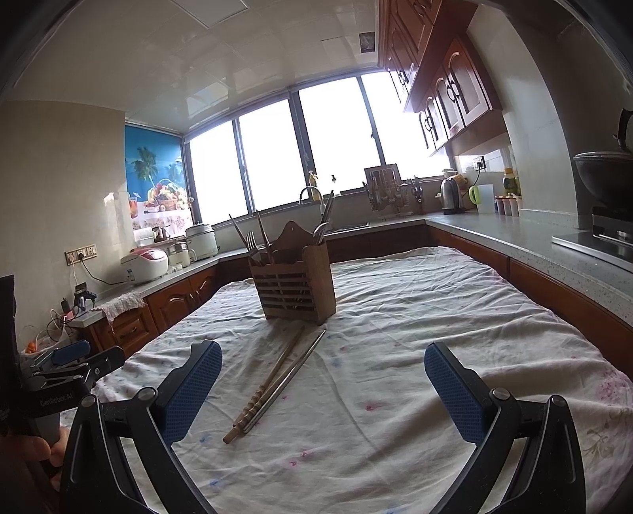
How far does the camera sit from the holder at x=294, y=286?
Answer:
16.9 inches
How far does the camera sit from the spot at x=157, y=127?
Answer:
69.5 inches
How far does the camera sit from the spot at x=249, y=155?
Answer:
87.2 inches
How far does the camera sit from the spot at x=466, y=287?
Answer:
16.1 inches
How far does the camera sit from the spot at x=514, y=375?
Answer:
6.5 inches
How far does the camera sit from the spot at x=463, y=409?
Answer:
2.5 inches
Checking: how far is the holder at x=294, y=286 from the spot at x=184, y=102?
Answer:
91.4 inches
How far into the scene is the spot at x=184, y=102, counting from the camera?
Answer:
62.5 inches
